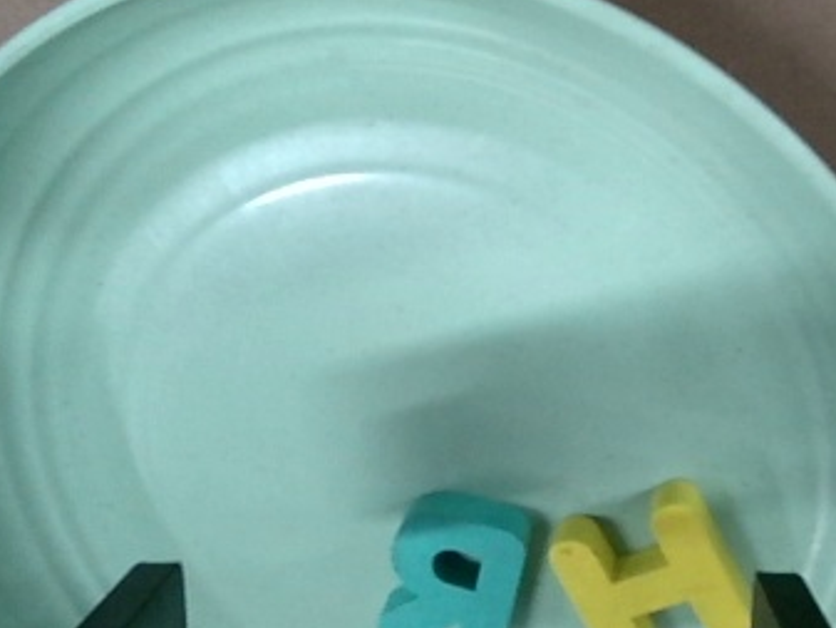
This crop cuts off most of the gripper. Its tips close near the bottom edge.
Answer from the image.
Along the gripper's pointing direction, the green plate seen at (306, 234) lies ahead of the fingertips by 1.8 centimetres.
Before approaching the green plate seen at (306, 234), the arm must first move 3.1 centimetres to the left and 6.5 centimetres up.
